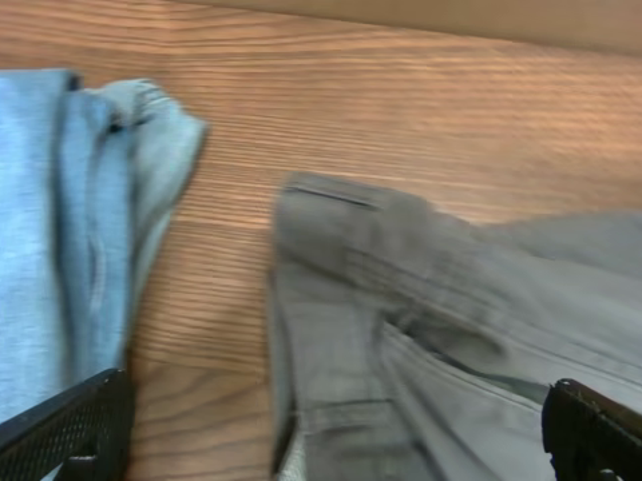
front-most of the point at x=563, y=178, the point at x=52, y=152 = point at x=52, y=152
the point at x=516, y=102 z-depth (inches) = 11.9
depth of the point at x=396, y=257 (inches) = 10.9
